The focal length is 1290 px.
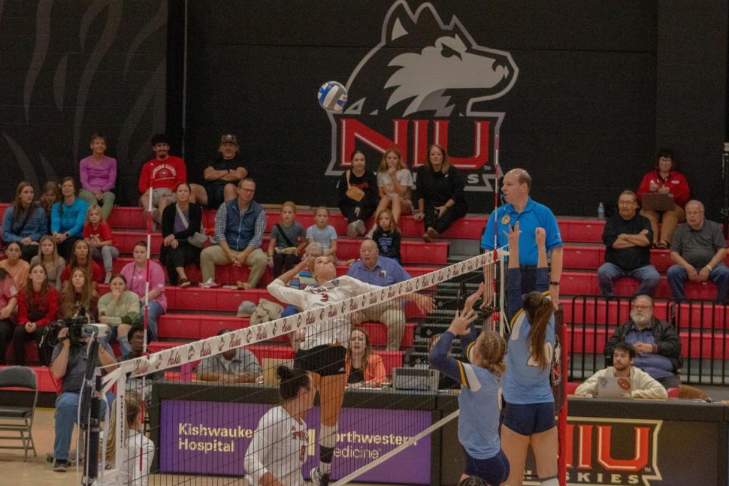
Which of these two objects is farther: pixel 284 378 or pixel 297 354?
pixel 297 354

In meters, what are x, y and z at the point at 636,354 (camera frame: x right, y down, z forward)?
(2.89, 1.18, 13.65)

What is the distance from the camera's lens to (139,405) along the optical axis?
7.24 m

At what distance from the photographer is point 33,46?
19828 millimetres

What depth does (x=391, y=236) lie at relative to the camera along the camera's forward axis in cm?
1679

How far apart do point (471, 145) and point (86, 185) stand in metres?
5.87

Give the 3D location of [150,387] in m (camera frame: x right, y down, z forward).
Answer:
(-2.09, 1.42, 12.53)

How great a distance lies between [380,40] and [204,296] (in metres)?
5.30

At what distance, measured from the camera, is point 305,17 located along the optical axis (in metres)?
20.1

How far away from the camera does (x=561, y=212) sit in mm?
19780

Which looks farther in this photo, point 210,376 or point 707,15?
point 707,15

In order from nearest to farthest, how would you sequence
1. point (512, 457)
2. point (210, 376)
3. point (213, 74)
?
point (512, 457) → point (210, 376) → point (213, 74)

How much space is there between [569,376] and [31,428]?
6135mm

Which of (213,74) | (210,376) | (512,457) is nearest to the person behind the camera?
(512,457)

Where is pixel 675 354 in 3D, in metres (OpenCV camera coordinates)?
(3.45, 1.24, 14.29)

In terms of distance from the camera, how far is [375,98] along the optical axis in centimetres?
2009

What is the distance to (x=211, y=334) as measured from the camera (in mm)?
16711

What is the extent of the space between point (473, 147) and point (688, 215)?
4.24 m

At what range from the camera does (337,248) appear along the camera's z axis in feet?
58.0

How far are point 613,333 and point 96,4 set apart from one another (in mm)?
9636

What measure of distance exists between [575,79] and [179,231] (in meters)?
6.49

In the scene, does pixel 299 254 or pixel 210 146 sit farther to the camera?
pixel 210 146

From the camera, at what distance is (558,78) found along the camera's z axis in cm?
1967
